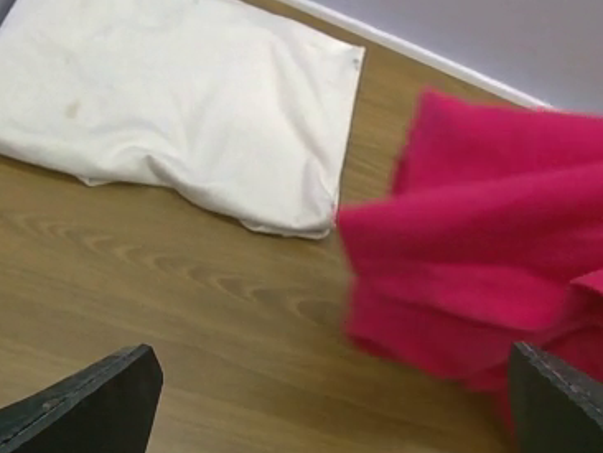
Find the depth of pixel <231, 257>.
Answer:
approx. 50.8 centimeters
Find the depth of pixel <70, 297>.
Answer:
approx. 46.2 centimeters
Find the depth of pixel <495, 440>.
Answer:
approx. 48.9 centimeters
